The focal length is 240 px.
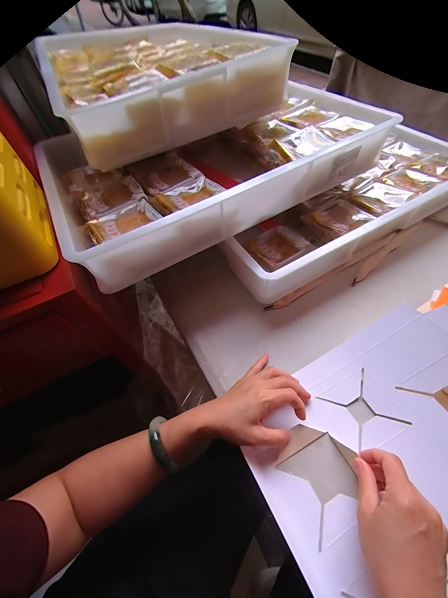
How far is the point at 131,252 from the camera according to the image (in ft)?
1.021

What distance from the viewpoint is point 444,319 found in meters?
0.342

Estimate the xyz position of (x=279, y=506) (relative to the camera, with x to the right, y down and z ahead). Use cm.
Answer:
(6.4, 24.0, 27.6)

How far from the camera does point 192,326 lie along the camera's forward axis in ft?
1.418

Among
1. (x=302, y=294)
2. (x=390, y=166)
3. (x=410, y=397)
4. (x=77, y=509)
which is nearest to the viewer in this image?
(x=77, y=509)

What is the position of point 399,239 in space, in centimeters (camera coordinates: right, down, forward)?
(38.6, -13.1, 52.4)

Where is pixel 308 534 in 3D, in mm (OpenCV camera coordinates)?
(95, 264, 268)

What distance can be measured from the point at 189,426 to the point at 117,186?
413 millimetres

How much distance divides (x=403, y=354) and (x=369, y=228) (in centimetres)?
21.6

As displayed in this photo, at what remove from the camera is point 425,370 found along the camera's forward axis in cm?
33.2

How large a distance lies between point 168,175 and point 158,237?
0.560 feet

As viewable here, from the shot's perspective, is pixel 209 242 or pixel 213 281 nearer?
pixel 209 242

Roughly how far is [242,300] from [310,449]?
25.4 cm

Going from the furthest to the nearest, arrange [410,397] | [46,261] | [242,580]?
[242,580] → [46,261] → [410,397]

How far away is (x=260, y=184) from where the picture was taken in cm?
36.0

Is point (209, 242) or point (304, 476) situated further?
point (209, 242)

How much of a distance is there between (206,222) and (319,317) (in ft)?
0.844

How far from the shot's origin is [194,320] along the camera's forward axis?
44.0 cm

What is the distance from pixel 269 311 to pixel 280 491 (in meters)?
0.260

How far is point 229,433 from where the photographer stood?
28.6cm

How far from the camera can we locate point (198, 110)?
409 mm

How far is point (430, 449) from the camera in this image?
0.301 meters

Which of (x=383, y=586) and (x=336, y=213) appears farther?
(x=336, y=213)
